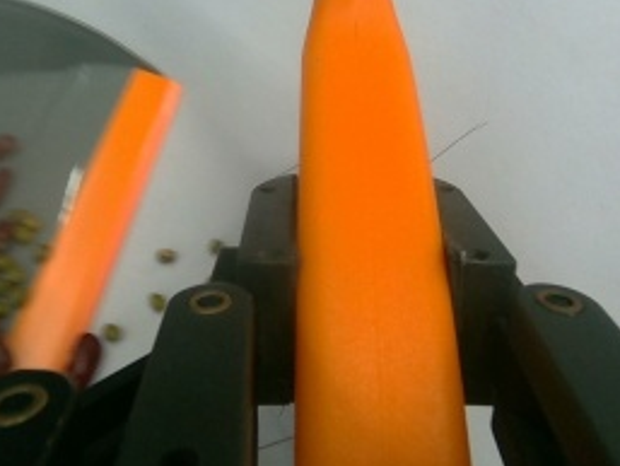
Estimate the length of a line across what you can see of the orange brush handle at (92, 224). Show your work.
Real size ≈ 1.8 cm
Edge pixels: (71, 214), (123, 238)
Apparent size = √((123 − 71)² + (238 − 214)²) = 57 px
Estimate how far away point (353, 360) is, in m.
0.072
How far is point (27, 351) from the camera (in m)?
0.137
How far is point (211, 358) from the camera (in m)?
0.060
